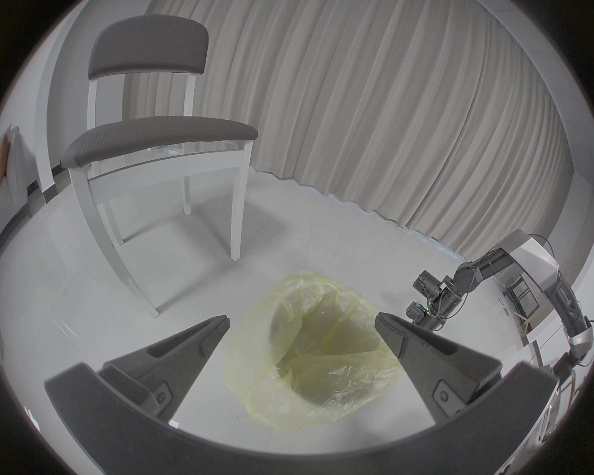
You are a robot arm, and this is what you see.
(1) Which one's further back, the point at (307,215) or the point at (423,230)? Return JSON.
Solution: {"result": "point at (423,230)"}
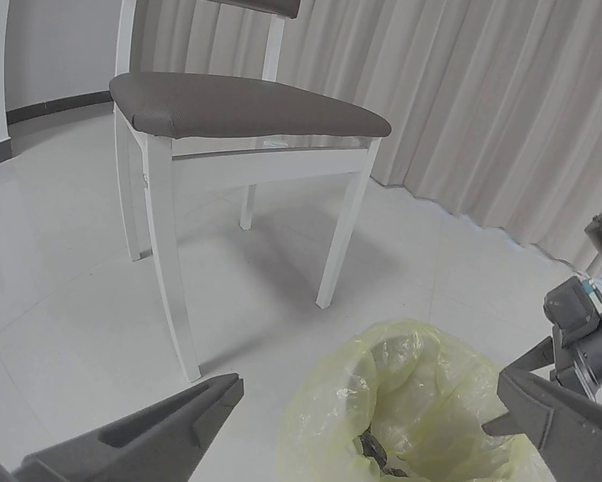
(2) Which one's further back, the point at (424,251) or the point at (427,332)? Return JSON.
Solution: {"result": "point at (424,251)"}
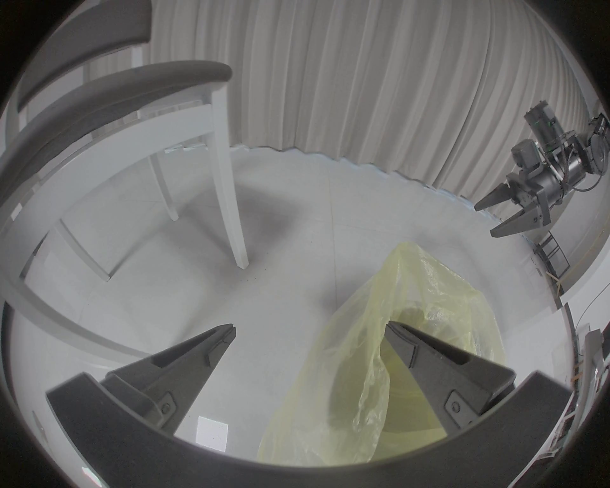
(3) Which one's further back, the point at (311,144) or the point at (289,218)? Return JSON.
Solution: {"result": "point at (311,144)"}
